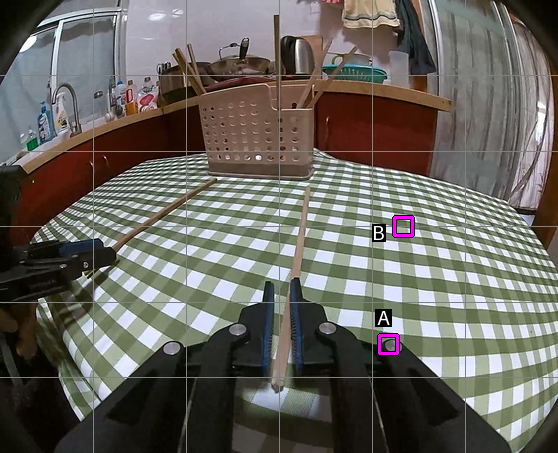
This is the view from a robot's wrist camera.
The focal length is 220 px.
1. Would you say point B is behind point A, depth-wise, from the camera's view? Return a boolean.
True
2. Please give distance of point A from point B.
Approx. 17.3 cm
